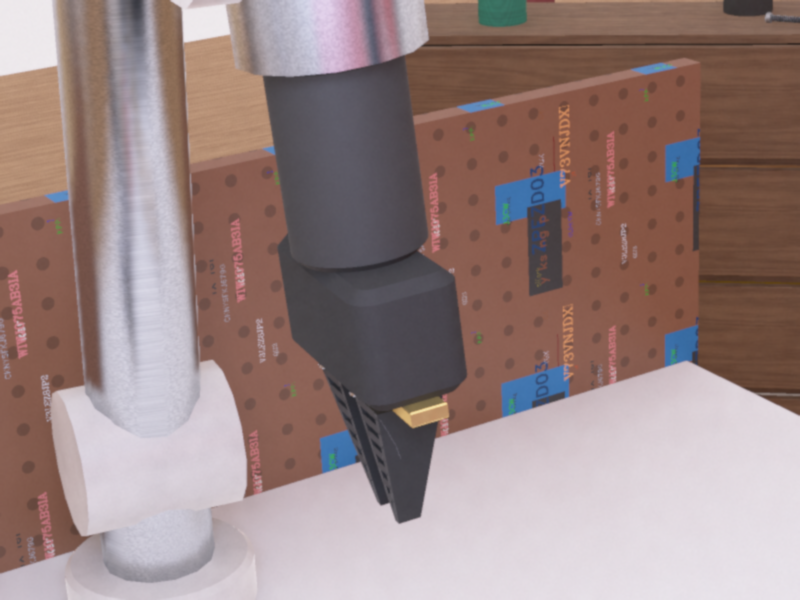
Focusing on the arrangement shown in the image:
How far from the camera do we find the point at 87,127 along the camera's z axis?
1.062m

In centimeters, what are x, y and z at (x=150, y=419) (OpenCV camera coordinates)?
(-15.3, 7.3, 115.5)

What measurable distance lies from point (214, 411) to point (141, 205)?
0.160 m

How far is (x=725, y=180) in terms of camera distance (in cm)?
226.1

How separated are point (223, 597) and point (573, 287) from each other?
430 millimetres

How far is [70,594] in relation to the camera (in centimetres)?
121.5

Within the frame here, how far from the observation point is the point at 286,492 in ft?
4.551

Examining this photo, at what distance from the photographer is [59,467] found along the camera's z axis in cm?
122.9

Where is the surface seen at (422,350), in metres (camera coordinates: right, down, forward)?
(0.008, 0.019, 0.690)

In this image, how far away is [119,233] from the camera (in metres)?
1.090

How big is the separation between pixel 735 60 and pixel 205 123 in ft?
8.845

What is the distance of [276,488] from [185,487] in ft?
0.732

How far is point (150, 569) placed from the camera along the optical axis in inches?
47.18

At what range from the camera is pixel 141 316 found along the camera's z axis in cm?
111.9

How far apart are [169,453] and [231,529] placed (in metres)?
0.119

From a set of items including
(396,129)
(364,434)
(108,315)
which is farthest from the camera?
(108,315)

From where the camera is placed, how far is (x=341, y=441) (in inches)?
55.63

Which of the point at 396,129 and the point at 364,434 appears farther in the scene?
the point at 364,434

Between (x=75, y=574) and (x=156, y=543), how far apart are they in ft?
0.213

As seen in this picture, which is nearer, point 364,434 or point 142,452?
point 364,434

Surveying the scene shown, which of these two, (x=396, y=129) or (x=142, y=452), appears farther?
(x=142, y=452)

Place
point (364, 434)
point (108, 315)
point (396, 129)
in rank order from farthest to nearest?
point (108, 315)
point (364, 434)
point (396, 129)

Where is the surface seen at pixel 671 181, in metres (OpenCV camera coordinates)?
(0.217, -0.095, 1.509)
